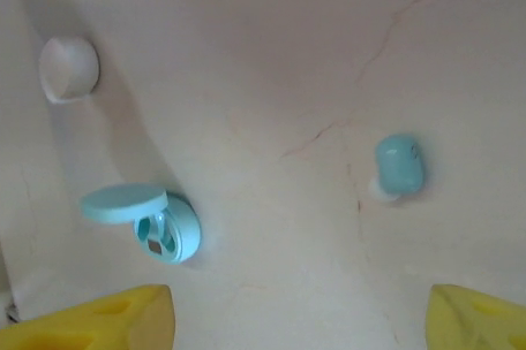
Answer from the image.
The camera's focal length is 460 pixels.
Would a person facing the camera need to reach to their right to get the lid?
(a) no
(b) yes
=> b
Would a person facing the camera need to reach to their right to get the lid?
(a) yes
(b) no
=> a
